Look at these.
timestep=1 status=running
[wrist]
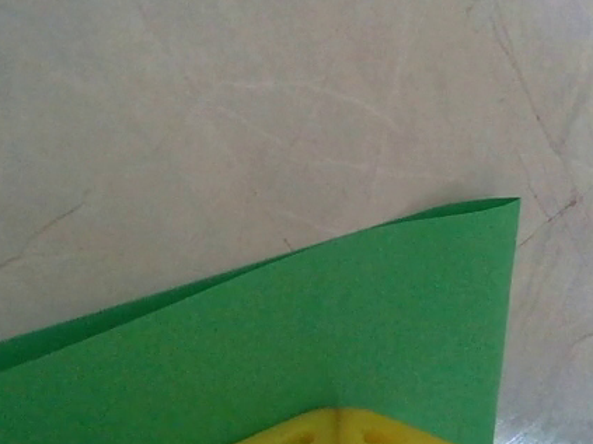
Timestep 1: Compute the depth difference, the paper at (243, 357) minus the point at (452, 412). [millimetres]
-36 millimeters
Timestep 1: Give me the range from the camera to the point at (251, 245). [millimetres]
73 millimeters
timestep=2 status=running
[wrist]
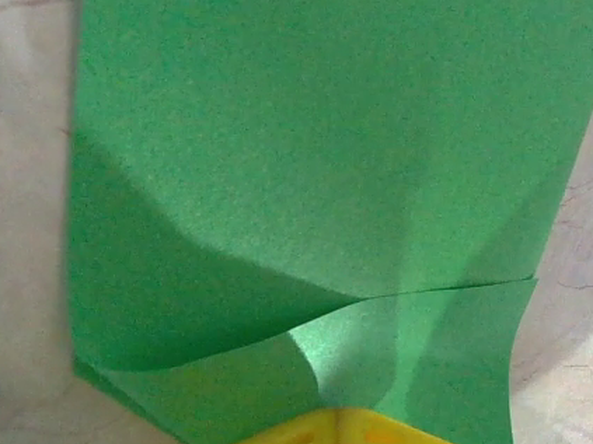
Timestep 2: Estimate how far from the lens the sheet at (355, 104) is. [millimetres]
77 millimeters
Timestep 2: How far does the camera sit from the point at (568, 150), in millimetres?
117 millimeters
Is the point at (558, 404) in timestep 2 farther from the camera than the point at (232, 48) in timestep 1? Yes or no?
Yes
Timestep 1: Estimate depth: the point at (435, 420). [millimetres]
110 millimeters
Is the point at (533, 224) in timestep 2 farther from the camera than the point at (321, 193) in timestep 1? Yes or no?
Yes
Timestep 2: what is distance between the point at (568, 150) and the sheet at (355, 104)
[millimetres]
65 millimeters
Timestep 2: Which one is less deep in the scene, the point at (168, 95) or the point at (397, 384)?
The point at (168, 95)
